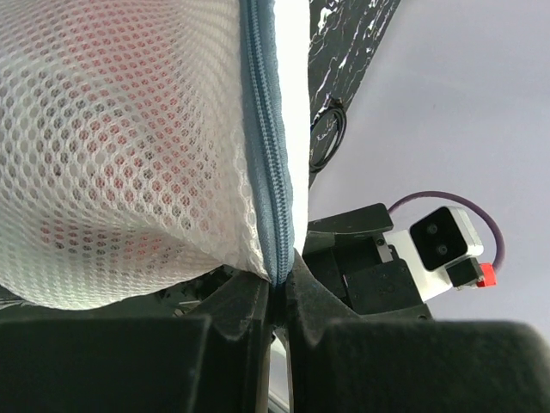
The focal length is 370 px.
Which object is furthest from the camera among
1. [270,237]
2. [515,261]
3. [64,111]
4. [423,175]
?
[423,175]

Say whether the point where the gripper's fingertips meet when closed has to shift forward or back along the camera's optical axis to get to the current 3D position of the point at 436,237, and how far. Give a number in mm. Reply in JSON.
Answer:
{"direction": "forward", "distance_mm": 139}

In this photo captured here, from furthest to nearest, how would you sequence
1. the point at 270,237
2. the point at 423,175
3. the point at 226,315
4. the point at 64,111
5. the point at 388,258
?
the point at 423,175 > the point at 388,258 > the point at 64,111 > the point at 270,237 > the point at 226,315

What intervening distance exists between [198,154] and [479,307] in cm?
71.8

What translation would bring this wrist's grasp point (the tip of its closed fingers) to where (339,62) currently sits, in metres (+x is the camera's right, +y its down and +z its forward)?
(0.120, -0.287, 0.542)

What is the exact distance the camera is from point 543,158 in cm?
66.6

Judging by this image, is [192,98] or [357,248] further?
[357,248]

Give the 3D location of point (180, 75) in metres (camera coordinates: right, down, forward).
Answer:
(-0.032, -0.044, 0.126)

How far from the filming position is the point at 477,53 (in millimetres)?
750

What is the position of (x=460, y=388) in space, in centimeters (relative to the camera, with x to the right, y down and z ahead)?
(1.5, 1.5, 2.9)

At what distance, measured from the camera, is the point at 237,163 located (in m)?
0.107

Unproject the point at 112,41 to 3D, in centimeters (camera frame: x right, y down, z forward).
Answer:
(-6.0, -6.1, 13.7)

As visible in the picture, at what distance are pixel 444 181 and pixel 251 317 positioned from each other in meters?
0.748

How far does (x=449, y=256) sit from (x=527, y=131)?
1.842 ft

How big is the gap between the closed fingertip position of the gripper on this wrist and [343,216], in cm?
14.0

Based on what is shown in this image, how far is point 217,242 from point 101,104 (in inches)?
2.48

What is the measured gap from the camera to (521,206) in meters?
0.670

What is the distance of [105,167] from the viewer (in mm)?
122

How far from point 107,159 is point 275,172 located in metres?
0.058

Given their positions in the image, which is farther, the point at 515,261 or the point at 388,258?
the point at 515,261

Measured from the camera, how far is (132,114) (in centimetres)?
12.7

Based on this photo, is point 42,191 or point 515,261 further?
point 515,261

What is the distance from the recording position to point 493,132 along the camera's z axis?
0.711 meters

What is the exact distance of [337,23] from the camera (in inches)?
24.78

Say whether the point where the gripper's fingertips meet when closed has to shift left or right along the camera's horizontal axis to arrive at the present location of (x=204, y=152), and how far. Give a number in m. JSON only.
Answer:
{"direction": "left", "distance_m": 0.023}

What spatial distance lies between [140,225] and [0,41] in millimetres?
85

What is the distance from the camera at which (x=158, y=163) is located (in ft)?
0.406
